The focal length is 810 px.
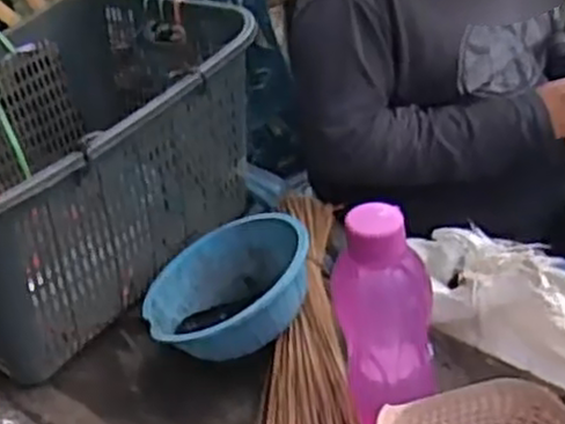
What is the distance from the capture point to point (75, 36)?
126.7cm

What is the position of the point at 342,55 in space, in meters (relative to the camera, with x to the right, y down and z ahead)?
(0.078, -0.212, 1.105)

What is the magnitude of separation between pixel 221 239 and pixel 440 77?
1.303 feet

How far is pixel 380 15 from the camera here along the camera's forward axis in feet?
3.651

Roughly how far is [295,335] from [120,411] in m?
0.225

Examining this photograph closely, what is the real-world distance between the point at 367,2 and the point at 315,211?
0.289 m

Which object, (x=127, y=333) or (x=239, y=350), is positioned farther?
(x=127, y=333)

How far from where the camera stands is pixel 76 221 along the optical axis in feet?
2.972

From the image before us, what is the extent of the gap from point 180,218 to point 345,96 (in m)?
0.281

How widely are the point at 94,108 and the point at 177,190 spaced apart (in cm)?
35.5

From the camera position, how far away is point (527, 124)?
112.4cm

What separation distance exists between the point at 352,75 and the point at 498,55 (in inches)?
8.34

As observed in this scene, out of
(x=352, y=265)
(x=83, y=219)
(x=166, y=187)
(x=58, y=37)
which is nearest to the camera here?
(x=352, y=265)

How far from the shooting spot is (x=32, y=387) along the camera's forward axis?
974 millimetres

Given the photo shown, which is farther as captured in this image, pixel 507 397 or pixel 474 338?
pixel 474 338

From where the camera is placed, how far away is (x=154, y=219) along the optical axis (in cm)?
103.6

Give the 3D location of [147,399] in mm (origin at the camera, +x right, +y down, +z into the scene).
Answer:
(-162, 223, 967)

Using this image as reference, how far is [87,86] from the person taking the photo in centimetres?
130.4

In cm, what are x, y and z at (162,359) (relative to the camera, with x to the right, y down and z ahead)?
(-15.0, 18.3, 100.5)

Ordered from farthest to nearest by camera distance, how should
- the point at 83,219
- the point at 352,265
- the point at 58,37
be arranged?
the point at 58,37, the point at 83,219, the point at 352,265

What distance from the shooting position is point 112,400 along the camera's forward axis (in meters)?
0.962

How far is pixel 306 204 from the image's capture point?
1.131 m

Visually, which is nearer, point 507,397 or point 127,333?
point 507,397
